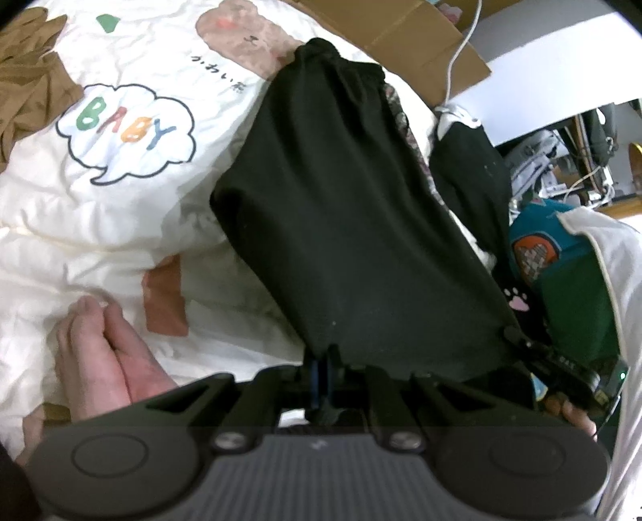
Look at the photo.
(1) Find the real distance, not the image one, between the cream quilt at (120, 208) and the point at (214, 71).
Solution: 23.2 cm
(2) please estimate depth for the cream quilt at (120, 208)
Solution: 22.7 cm
(3) Tell me the distance from the viewpoint to the point at (323, 175).
Solution: 30.6 cm
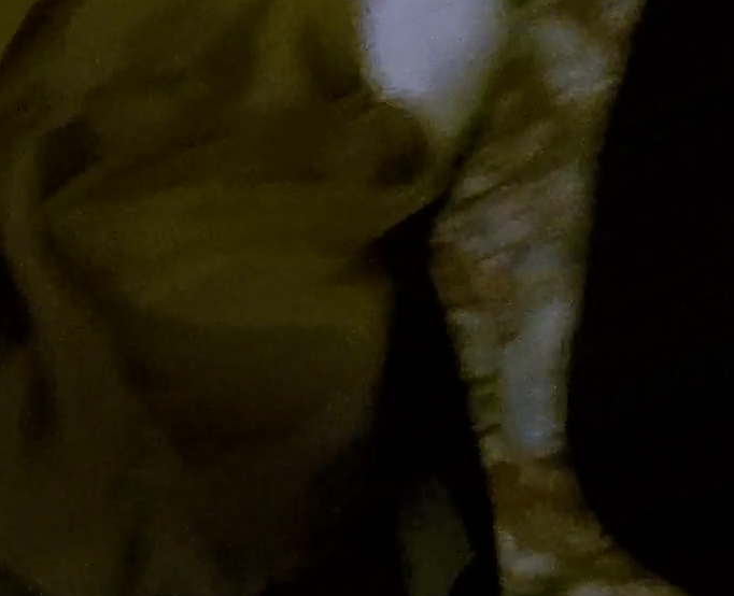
(4) Find the real distance, not the image one, between the point at (490, 105) and the crumpled olive-green T-shirt at (73, 275).
Solution: 15.2 cm
(5) please estimate depth for the crumpled olive-green T-shirt at (73, 275)
Solution: 19.2 cm
(6) Tell me the distance from the viewpoint to the point at (380, 99).
Solution: 26.0 cm
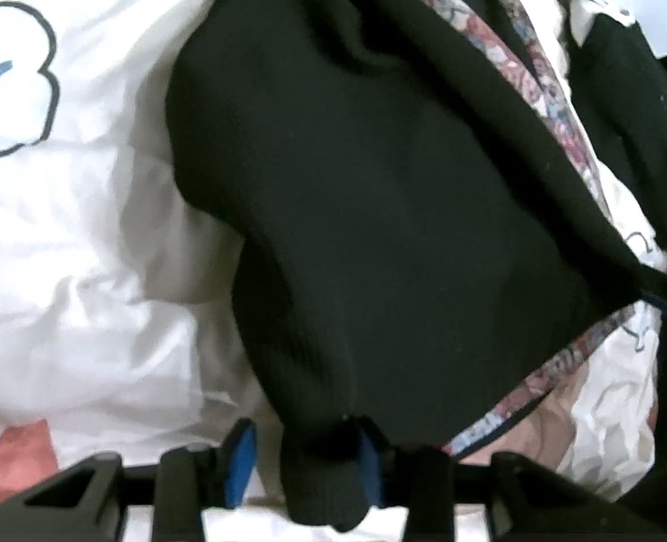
(7) Find the real distance, not the image one, between the point at (656, 211) and the point at (448, 161).
Solution: 39.3 cm
(8) please estimate depth for the white quilt at (21, 279)
Solution: 13.5 cm
(9) Tell me the distance from the viewpoint to the point at (170, 486).
Solution: 7.3 cm
